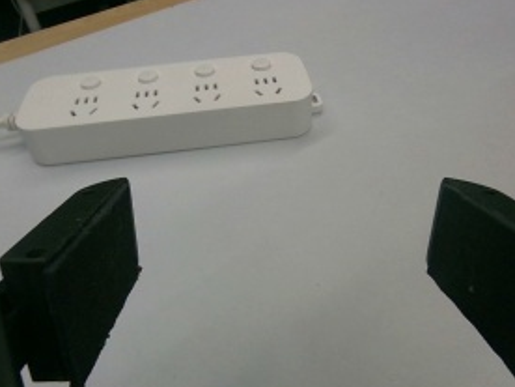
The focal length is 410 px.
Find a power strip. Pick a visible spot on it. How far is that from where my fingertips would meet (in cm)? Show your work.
Where the fingertips would meet: at (292, 228), depth ≈ 11.2 cm
Power strip: at (163, 107), depth ≈ 27.3 cm
Ahead = object depth - fingertip depth = 27.3 - 11.2 = 16.1 cm
Right of the fingertips ≈ -7.2 cm
Down from the fingertips ≈ -7.8 cm
Total distance = √(ahead² + right² + down²) = √(16.1² + (-7.2)² + (-7.8)²) = 19.3 cm
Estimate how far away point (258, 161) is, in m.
0.281
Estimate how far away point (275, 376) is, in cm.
18.4
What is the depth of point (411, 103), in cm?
31.8
